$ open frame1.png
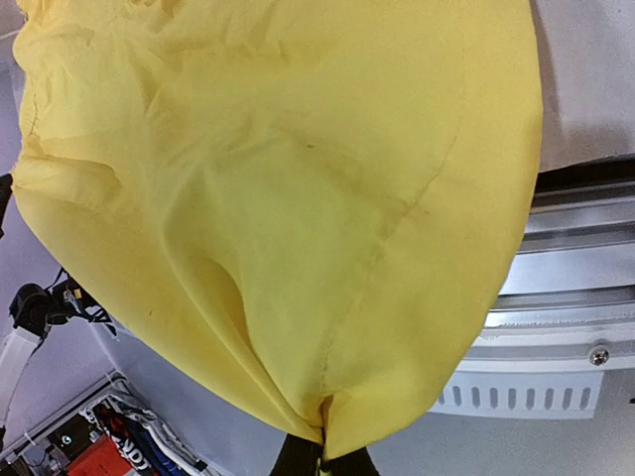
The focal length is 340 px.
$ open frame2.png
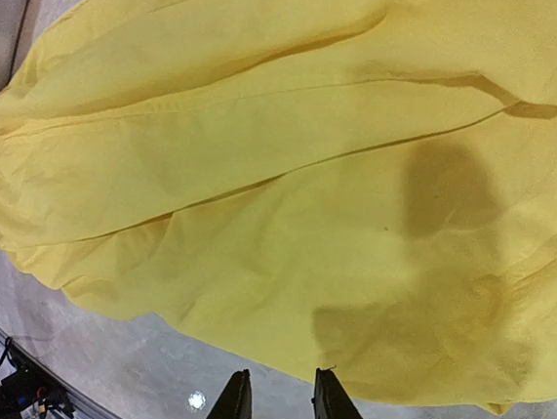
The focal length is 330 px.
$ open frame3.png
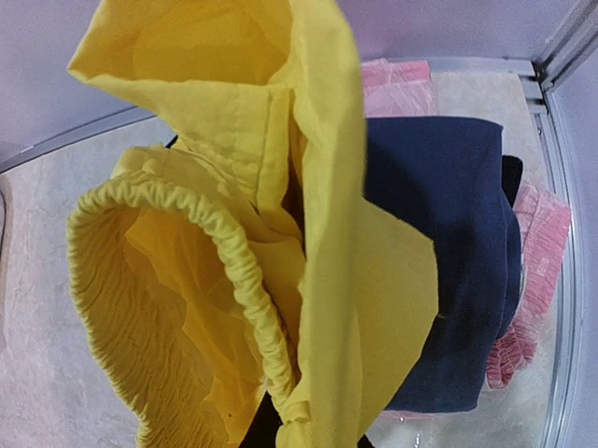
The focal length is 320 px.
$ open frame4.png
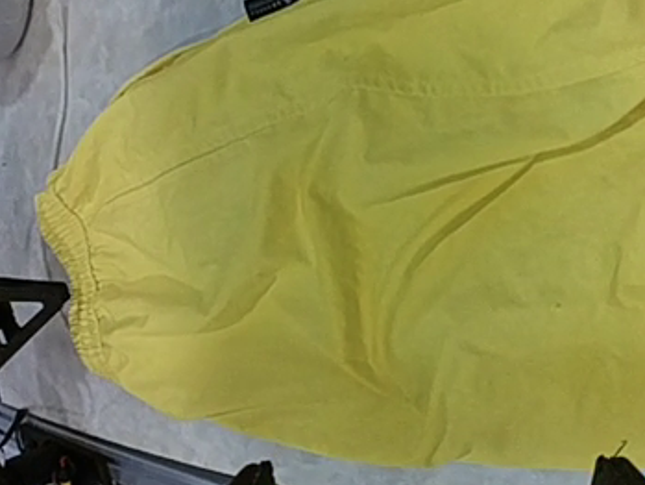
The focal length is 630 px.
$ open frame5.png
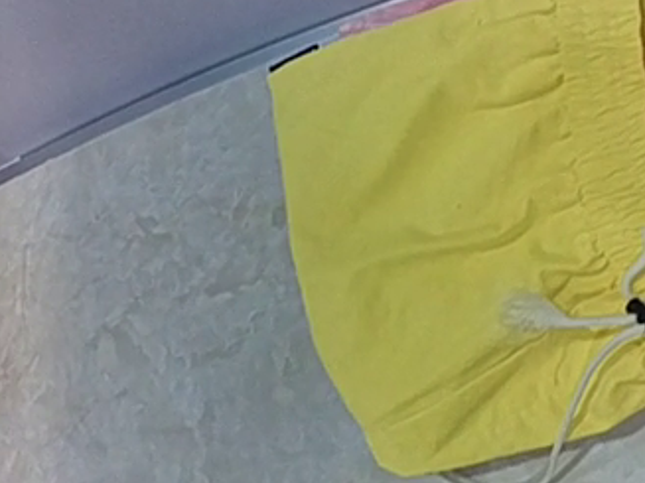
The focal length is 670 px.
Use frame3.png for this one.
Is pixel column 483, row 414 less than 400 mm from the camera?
Yes.
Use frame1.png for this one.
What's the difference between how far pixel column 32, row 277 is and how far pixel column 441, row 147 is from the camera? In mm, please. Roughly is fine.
435 mm.
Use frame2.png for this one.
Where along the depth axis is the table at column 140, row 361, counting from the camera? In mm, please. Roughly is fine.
278 mm.
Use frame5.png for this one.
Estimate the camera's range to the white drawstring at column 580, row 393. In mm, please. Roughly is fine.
307 mm.
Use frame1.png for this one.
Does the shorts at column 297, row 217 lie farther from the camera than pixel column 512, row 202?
Yes.
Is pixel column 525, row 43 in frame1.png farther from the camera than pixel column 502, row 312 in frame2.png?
No.
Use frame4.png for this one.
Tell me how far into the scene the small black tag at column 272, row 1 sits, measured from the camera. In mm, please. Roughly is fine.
349 mm.
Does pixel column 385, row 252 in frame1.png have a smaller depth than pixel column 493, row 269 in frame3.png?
Yes.
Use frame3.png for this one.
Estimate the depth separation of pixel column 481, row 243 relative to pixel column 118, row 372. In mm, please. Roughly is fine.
86 mm.
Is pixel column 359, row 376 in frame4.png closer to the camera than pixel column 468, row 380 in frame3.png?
No.
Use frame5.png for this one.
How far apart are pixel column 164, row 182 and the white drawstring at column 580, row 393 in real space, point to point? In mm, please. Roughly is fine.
396 mm.
